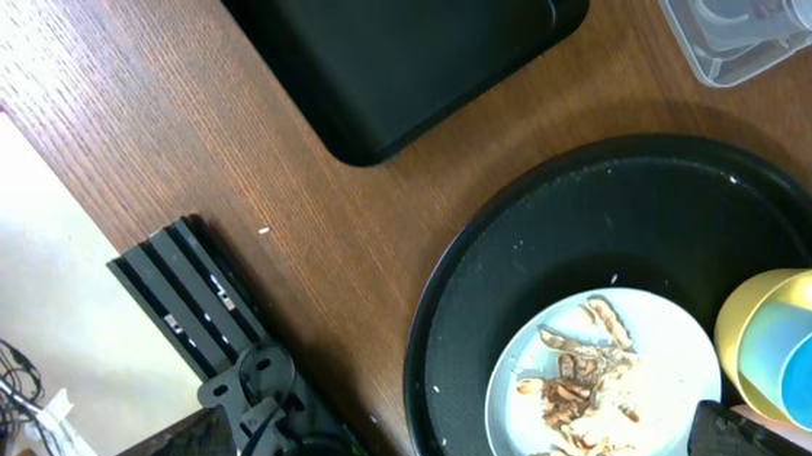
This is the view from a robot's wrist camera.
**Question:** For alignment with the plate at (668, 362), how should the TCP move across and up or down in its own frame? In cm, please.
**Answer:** Right by 16.3 centimetres, down by 16.6 centimetres

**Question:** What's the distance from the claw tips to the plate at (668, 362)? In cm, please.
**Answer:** 33.0 centimetres

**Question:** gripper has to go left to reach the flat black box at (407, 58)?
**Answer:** Yes

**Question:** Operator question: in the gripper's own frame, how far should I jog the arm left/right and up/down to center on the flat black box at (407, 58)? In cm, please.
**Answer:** Left by 4.0 centimetres, up by 5.6 centimetres

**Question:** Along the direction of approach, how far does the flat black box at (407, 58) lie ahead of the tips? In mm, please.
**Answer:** 276 millimetres

